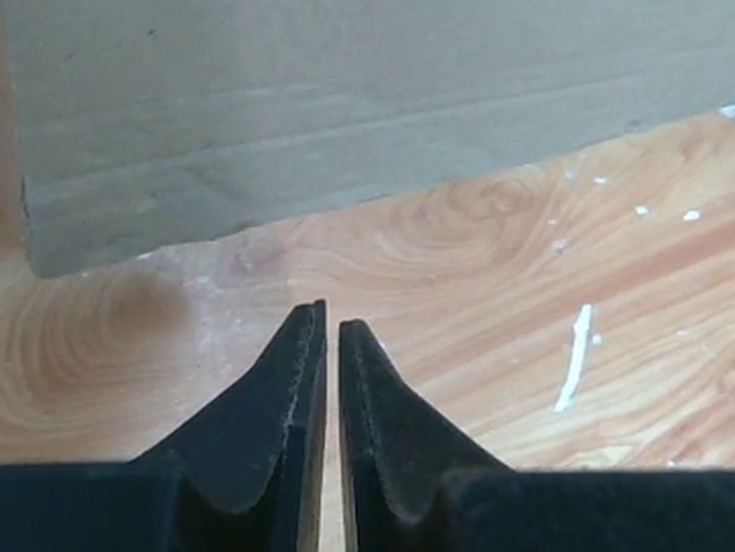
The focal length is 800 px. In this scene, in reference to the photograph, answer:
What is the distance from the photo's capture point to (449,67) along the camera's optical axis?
0.521ft

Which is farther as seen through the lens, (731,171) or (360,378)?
(731,171)

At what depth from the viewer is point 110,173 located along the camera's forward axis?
129 mm

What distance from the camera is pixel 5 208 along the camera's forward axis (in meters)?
0.148

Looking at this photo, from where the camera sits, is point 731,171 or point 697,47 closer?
point 697,47

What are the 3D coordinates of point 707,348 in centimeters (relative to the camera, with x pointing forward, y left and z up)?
(28.6, -12.0, -2.5)

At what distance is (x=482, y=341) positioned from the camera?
23.1cm

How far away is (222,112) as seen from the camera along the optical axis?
135 millimetres

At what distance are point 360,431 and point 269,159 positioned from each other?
0.071 meters

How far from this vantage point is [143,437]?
17.9cm

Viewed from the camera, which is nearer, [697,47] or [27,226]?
[27,226]

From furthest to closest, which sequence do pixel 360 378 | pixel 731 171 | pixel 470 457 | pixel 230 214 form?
pixel 731 171, pixel 230 214, pixel 360 378, pixel 470 457

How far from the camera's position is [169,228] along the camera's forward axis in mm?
145

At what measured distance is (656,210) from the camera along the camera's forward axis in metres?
0.268

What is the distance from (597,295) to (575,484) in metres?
0.229

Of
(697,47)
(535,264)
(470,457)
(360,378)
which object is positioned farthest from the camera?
(535,264)

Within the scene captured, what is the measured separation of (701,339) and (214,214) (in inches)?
7.95

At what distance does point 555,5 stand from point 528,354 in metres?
0.110

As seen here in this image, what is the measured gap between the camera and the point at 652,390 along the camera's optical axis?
272 millimetres

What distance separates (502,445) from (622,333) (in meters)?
0.059

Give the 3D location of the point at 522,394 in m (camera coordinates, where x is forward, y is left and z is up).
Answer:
(0.240, -0.046, -0.035)

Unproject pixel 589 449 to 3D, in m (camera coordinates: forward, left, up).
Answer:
(0.257, -0.070, -0.055)

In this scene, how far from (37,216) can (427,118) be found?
0.263 ft
